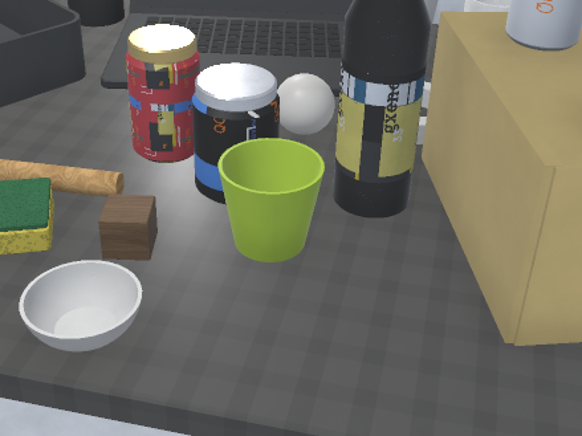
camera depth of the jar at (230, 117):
75.4 cm
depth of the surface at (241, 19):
116.6 cm
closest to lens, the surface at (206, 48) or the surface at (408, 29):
The surface at (408, 29)
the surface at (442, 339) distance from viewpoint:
67.1 cm
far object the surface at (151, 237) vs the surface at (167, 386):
The surface at (151, 237)
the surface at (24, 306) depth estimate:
64.3 cm
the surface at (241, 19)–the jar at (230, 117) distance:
45.3 cm
